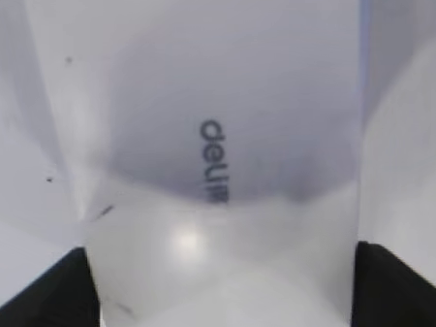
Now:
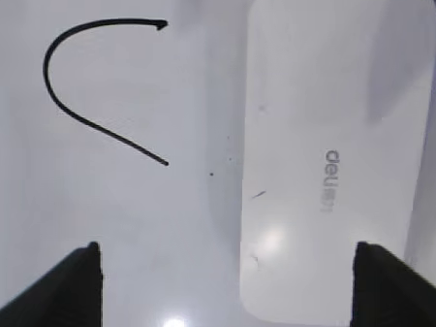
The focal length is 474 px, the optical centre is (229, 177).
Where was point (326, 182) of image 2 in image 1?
[209, 176]
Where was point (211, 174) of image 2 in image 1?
[48, 179]
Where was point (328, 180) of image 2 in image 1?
[213, 172]
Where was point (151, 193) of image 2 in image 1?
out of view
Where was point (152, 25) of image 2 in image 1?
out of view
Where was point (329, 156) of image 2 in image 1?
[206, 131]
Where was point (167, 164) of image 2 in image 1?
out of view
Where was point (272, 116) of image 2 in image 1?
[93, 76]
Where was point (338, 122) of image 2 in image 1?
[209, 71]
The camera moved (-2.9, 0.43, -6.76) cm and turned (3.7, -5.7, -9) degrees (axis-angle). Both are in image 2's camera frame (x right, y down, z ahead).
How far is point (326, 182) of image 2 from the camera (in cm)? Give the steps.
Same point in image 1: (209, 176)
Lens distortion: small
With the camera's turn undone = (209, 176) rotated by (-3.7, 5.7, 9) degrees = (254, 207)
Disparity in x = 254 - 326 = -72 px
Pixels from centre = 254 - 229 = 25 px
Depth = (focal length * move right - pixels from centre * move ahead) / disparity = (474 * (-2.9) - 25 * (-6.76)) / (-72) = (-1374.6 - (-169)) / (-72) = -1205.6 / (-72) = 16.7 cm
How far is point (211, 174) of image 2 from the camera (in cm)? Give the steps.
Same point in image 1: (48, 179)
Lens distortion: small
With the camera's turn undone = (48, 179) rotated by (-3.7, 5.7, 9) degrees = (99, 185)
Disparity in x = 99 - 211 = -112 px
Pixels from centre = 99 - 229 = -130 px
Depth = (focal length * move right - pixels from centre * move ahead) / disparity = (474 * (-2.9) - (-130) * (-6.76)) / (-112) = (-1374.6 - 878.8) / (-112) = -2253.4 / (-112) = 20.1 cm
